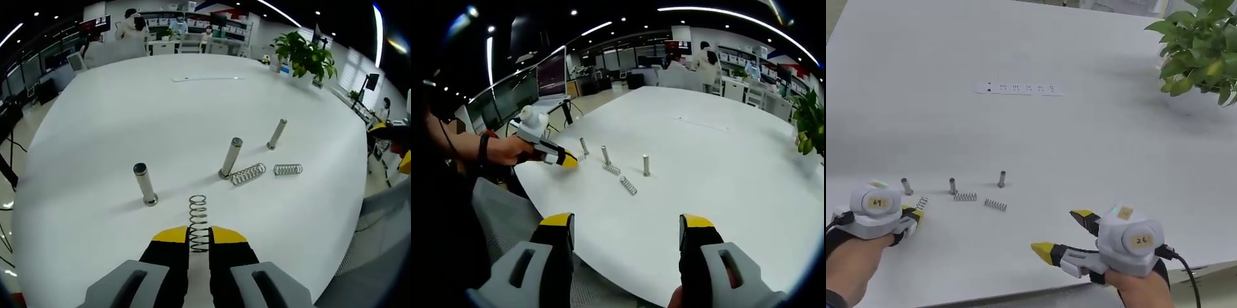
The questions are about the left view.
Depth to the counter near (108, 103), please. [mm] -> around 297 millimetres
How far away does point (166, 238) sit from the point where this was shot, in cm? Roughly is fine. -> around 8 centimetres
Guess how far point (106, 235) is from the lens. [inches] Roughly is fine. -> around 5 inches
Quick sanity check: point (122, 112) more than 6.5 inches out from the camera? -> yes
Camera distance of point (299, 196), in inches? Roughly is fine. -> around 7 inches
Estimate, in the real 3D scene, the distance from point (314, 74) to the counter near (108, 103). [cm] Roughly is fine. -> around 94 centimetres
